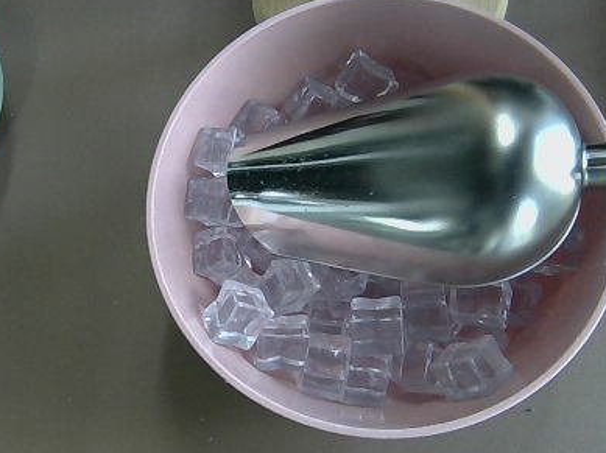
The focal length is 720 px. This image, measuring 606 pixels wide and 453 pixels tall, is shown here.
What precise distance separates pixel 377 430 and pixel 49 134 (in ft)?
0.900

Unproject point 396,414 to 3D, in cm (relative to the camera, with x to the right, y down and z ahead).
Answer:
(4.0, 8.2, 31.2)

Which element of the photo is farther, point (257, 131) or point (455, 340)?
point (257, 131)

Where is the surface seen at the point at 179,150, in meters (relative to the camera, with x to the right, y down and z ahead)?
(-0.057, -0.036, 0.335)

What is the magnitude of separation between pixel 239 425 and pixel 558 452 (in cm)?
16.2

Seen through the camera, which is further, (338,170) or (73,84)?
(73,84)

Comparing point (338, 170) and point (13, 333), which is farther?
point (13, 333)

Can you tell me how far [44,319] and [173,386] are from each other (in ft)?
0.280

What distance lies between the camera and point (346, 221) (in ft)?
1.024

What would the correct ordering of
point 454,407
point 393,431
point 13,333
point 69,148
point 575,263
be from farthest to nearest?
point 69,148, point 13,333, point 575,263, point 454,407, point 393,431

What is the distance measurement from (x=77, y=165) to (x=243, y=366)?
0.181 m

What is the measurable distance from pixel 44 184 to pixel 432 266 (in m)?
0.241

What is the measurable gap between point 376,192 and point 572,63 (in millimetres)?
193

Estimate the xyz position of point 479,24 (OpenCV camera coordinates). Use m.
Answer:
(0.078, -0.090, 0.340)

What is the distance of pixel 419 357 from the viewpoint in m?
0.327

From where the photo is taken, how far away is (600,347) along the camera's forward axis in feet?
1.256

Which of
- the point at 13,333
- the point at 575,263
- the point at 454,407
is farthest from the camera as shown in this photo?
the point at 13,333

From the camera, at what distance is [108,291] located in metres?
0.401

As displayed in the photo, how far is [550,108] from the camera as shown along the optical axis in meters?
0.298

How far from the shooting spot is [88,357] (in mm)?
390

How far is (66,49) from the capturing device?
45.0 centimetres

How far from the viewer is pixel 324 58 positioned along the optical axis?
1.200ft

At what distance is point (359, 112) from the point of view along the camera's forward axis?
32.6 centimetres
